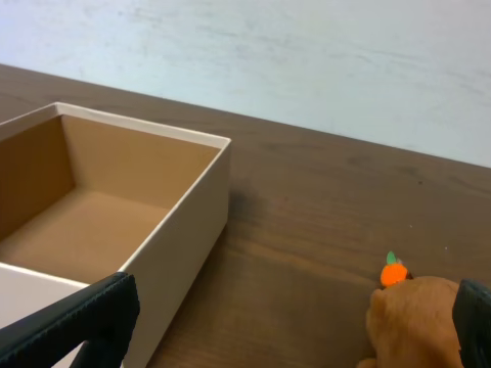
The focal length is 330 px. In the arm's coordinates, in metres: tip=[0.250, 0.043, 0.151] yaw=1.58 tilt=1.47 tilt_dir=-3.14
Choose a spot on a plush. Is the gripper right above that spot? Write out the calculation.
Plush: at (421, 319)
Spot straight below the gripper: below the picture
Offset right in the picture ≈ 0.090 m
Offset up in the picture ≈ 0.070 m
Picture right, in the arm's axes = (cos(yaw), sin(yaw)) = (cos(1.58), sin(1.58)) = (-0.009, 1.000)
Picture up, in the arm's axes = (-sin(yaw), cos(yaw)) = (-1.000, -0.009)
Move = offset right · picture right + offset up · picture up = 0.090 · (-0.009, 1.000) + 0.070 · (-1.000, -0.009) = (-0.071, 0.089) m
New position = tip + move = (0.250, 0.043) + (-0.071, 0.089) = (0.179, 0.132) m
Distance to move = √((-0.071)² + 0.089²) = 0.114 m
Lined up (within 0.02 m)? 0.114 ≥ 0.02, so no
